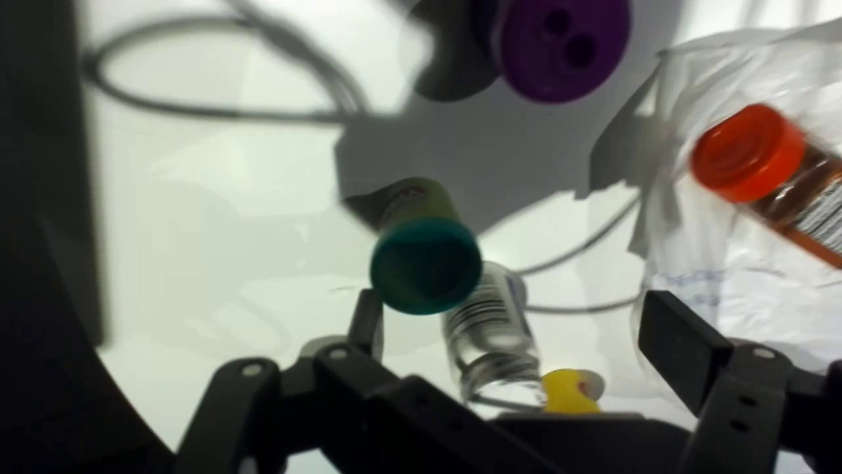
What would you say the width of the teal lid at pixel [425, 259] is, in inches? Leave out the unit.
1.9
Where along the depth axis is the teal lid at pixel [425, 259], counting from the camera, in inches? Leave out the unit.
8.3
